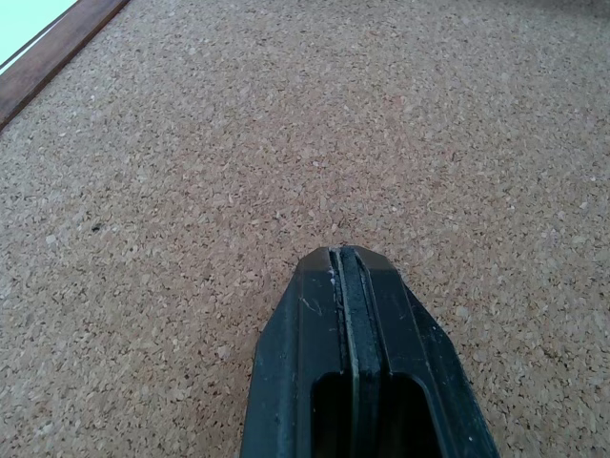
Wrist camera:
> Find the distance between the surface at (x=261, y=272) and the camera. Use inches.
Somewhere near 4.2 inches.
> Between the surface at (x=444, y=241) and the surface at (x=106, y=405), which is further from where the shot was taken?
The surface at (x=444, y=241) is farther.
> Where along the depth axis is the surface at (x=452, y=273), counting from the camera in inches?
4.1 inches from the camera.
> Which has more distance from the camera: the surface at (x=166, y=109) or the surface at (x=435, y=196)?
The surface at (x=166, y=109) is the more distant one.
